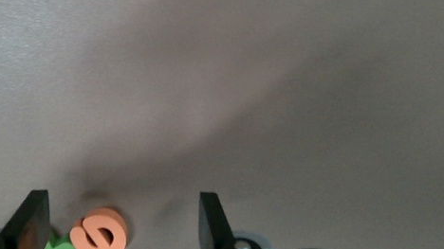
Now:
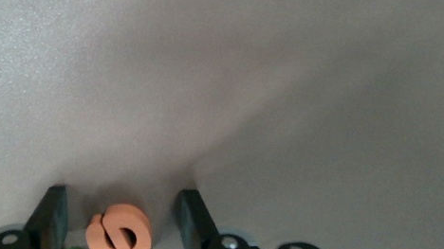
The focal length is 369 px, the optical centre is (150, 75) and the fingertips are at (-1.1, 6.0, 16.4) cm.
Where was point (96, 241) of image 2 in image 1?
[78, 240]
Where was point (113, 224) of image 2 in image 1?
[93, 226]
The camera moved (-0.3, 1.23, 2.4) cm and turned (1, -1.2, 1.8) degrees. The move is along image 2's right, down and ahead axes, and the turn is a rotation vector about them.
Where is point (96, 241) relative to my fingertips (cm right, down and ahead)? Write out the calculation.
Same point in image 1: (78, 240)
Lens distortion: small
Corrected for the turn = (78, 240) rotated by (-1, 1.2, -1.8) degrees = (91, 249)
Shift in y = 249 - 241 = 8 px, too small to triangulate
Estimated depth ≈ 14.4 cm
Right of the camera = (x - centre x) × depth / focal length = (96 - 150) × 14.4 / 369 = -2.1 cm
Down from the camera = (y - centre y) × depth / focal length = (241 - 75) × 14.4 / 369 = 6.5 cm
Offset = (right, down, depth) - fingertips = (-2.1, 6.5, 14.4) - (-1.1, 6.0, 16.4) = (-1.0, 0.5, -2.0) cm
Between the fingers? yes
